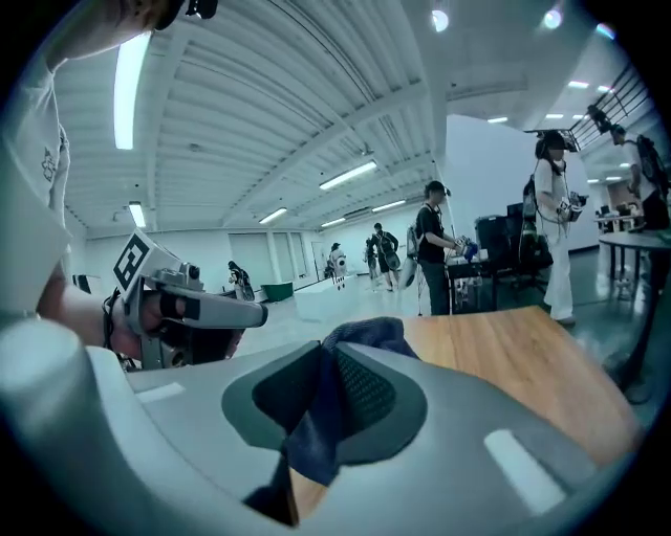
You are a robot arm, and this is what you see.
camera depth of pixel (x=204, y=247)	377 centimetres
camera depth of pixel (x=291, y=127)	166 centimetres
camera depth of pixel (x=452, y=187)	237 centimetres
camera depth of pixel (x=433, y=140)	195 centimetres
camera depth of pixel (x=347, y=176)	272 centimetres
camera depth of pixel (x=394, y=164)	308 centimetres
